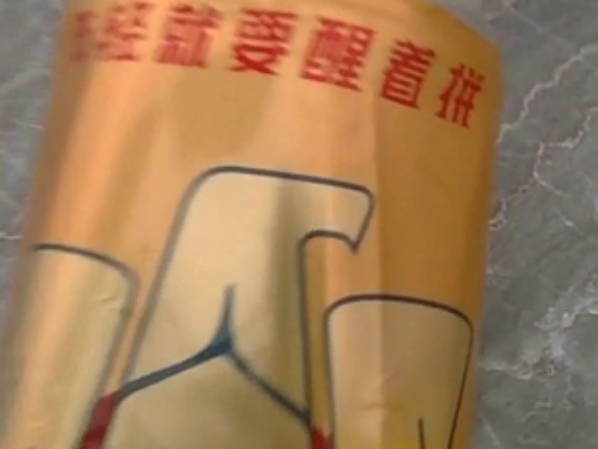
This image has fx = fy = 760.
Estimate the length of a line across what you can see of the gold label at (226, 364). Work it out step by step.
Physical size ≈ 5.7 cm
Edges: (7, 334), (473, 398)
Size in the image = √((473 − 7)² + (398 − 334)²) = 470 px
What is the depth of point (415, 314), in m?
0.086
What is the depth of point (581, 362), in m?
0.136
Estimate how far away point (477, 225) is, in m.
0.094
